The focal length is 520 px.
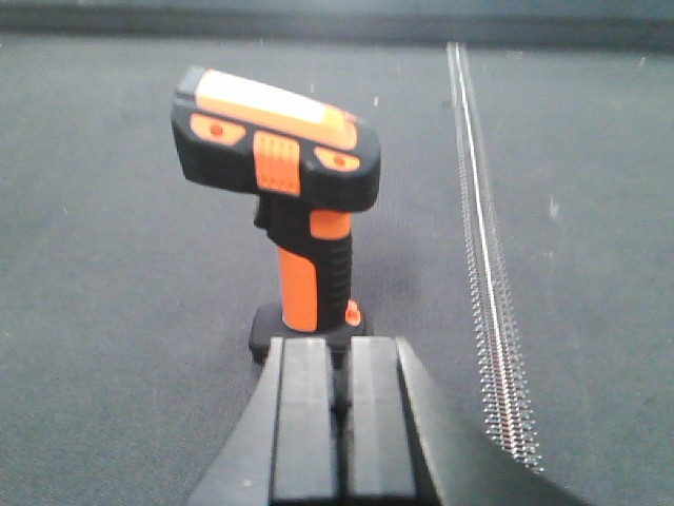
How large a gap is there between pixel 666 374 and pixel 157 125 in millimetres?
546

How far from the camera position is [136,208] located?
1.591 feet

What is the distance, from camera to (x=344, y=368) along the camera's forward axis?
0.352ft

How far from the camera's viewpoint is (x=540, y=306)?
383 millimetres

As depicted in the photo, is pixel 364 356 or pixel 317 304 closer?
pixel 364 356

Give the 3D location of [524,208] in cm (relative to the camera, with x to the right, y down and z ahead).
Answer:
(17.4, -2.4, 47.7)

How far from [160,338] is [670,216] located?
0.438 m

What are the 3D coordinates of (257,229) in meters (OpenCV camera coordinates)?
(-0.067, -0.005, 0.457)

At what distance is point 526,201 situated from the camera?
1.588 feet

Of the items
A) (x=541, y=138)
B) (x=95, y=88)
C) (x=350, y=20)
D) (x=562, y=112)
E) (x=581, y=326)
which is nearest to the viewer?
(x=581, y=326)

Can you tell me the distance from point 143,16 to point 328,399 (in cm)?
89.3

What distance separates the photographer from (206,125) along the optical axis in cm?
23.7

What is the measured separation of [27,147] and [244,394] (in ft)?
1.387

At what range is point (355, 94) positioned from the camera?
26.51 inches

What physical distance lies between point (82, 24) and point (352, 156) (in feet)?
2.628

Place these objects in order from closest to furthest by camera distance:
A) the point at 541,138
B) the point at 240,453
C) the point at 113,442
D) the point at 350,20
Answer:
the point at 240,453
the point at 113,442
the point at 541,138
the point at 350,20

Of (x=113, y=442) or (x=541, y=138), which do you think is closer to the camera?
(x=113, y=442)

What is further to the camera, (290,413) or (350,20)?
(350,20)

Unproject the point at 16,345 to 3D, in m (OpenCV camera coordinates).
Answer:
(-0.217, 0.076, 0.360)

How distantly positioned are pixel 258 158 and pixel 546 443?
0.747 ft

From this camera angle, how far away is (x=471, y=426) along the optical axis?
0.279ft

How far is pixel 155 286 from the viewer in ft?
1.325

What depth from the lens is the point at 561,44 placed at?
2.563 feet
